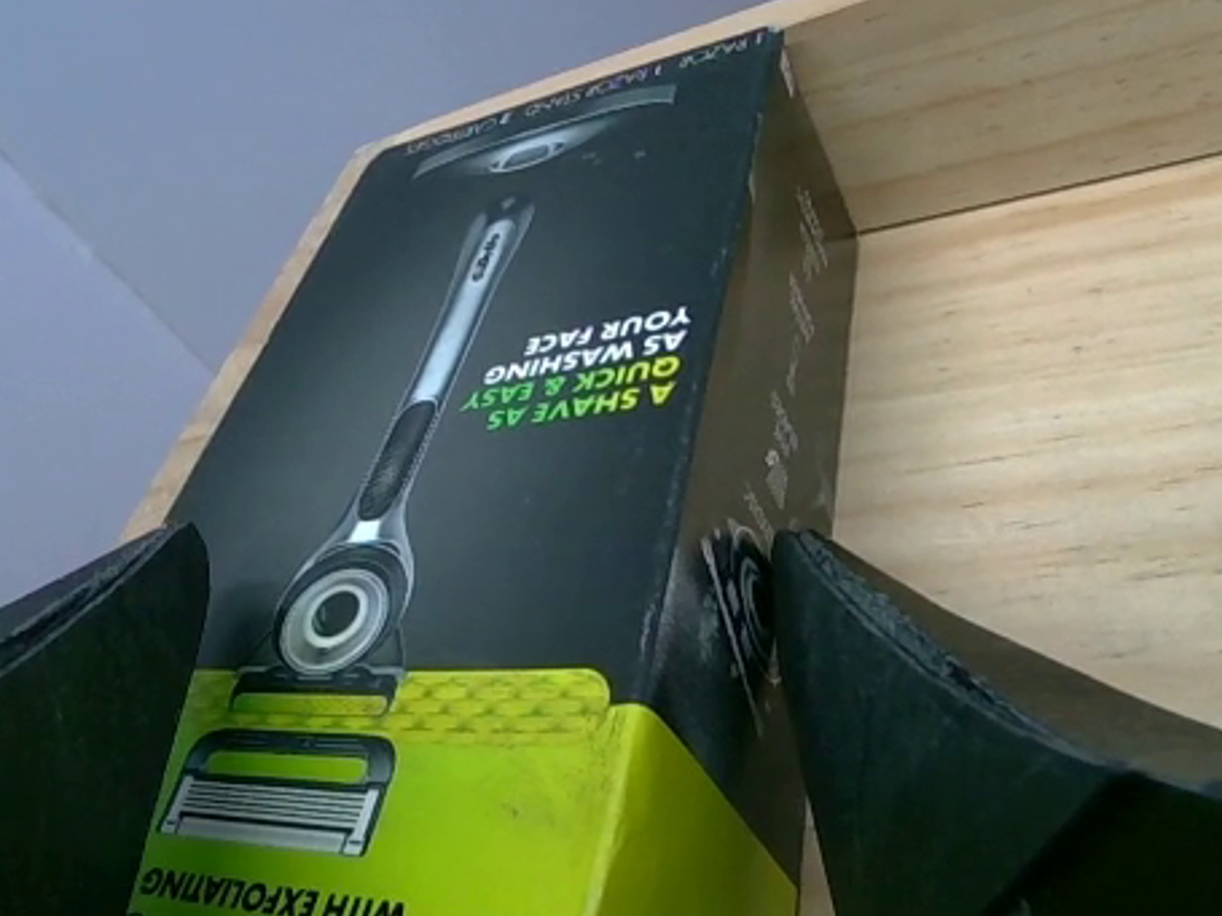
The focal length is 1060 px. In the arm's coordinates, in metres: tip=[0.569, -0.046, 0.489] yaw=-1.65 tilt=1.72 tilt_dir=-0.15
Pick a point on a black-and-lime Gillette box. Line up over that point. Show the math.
Black-and-lime Gillette box: at (482, 812)
Spot straight below the gripper: (491, 544)
Offset right in the picture: about 0.005 m
Offset up in the picture: about -0.045 m
Picture right, in the arm's axes = (cos(yaw), sin(yaw)) = (cos(-1.65), sin(-1.65)) = (-0.079, -0.997)
Picture up, in the arm's axes = (-sin(yaw), cos(yaw)) = (0.997, -0.079)
Move = offset right * picture right + offset up * picture up = 0.005 * (-0.079, -0.997) + (-0.045) * (0.997, -0.079) = (-0.045, -0.001) m
Target = tip + move = (0.569, -0.046) + (-0.045, -0.001) = (0.524, -0.047) m
Distance to move = sqrt((-0.045)^2 + (-0.001)^2) = 0.045 m
Already lined up (within 0.02 m)? 0.045 >= 0.02, so no
